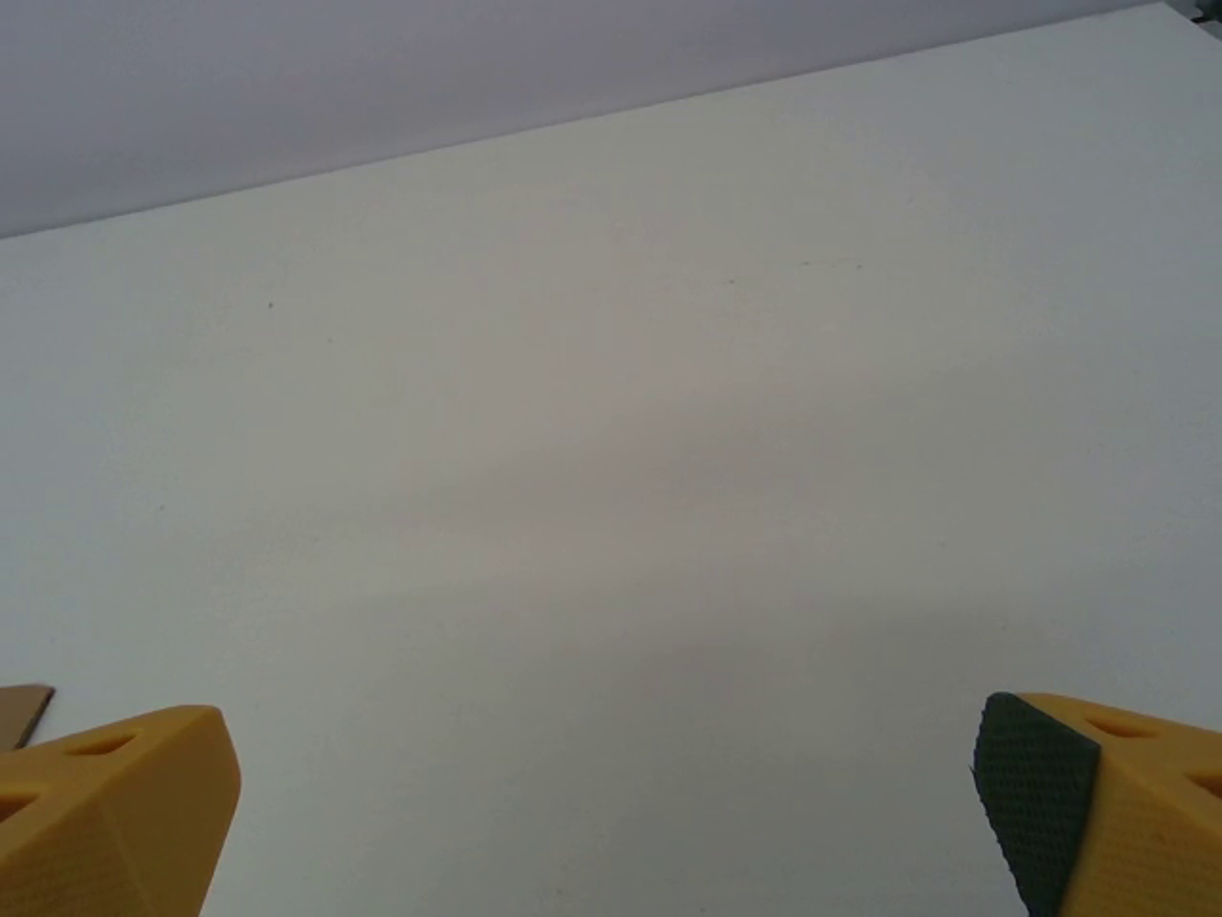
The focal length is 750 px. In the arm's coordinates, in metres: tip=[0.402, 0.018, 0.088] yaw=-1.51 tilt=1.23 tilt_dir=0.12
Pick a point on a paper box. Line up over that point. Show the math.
Paper box: pixel (16, 713)
Where the gripper would land: (679, 888)
Error right in the picture ≈ -0.171 m
Error up in the picture ≈ 0.047 m
Picture right, in the arm's axes = (cos(yaw), sin(yaw)) = (cos(-1.51), sin(-1.51)) = (0.061, -0.998)
Picture up, in the arm's axes = (-sin(yaw), cos(yaw)) = (0.998, 0.061)
Move = error right × picture right + error up × picture up = -0.171 × (0.061, -0.998) + 0.047 × (0.998, 0.061) = (0.036, 0.174) m
Target = tip + move = (0.402, 0.018) + (0.036, 0.174) = (0.438, 0.192) m
Distance to move = √(0.036² + 0.174²) = 0.178 m
Lined up already (within 0.02 m)? 0.178 ≥ 0.02, so no
